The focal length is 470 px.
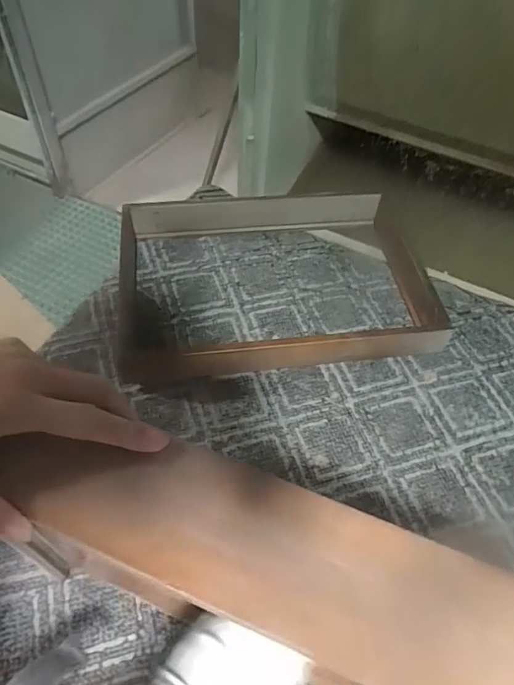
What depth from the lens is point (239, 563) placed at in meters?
0.256

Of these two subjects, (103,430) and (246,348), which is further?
(246,348)

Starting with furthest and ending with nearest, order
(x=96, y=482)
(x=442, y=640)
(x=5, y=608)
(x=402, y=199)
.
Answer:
1. (x=402, y=199)
2. (x=5, y=608)
3. (x=96, y=482)
4. (x=442, y=640)

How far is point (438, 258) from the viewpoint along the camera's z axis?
2254mm

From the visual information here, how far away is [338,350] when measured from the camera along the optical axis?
705 mm

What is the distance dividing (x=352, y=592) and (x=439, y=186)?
1.844 metres

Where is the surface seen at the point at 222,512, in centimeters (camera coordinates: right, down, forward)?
(-2.0, 9.9, 27.3)

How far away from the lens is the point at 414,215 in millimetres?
2065

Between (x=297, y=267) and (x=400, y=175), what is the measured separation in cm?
117.3

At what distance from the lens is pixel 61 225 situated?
2268 millimetres

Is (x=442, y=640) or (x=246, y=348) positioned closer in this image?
(x=442, y=640)

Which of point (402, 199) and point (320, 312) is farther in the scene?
point (402, 199)

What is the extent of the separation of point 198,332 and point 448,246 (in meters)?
1.741

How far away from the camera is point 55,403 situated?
282 millimetres

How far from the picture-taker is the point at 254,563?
0.844 ft

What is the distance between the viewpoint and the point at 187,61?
99.65 inches

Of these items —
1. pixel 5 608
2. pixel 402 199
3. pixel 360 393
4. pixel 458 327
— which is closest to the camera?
pixel 5 608

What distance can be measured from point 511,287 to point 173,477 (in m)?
2.205

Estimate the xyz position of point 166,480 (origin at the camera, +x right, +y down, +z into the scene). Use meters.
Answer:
(-0.055, 0.083, 0.282)

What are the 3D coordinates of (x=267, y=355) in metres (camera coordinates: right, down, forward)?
(0.015, 0.019, 0.698)

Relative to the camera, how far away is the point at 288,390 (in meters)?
0.728

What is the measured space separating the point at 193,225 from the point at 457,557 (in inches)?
29.73

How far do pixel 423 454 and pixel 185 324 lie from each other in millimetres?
427
